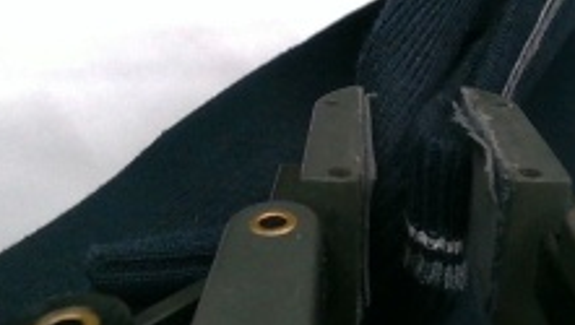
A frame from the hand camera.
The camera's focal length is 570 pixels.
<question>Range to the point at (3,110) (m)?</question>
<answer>0.28 m</answer>
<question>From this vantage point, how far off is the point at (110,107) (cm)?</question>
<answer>28 cm</answer>
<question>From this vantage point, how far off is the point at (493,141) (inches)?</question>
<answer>3 in</answer>
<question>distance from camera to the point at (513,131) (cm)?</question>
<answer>9 cm</answer>
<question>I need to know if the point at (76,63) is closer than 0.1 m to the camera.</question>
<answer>No</answer>
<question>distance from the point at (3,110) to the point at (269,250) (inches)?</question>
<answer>10 in</answer>
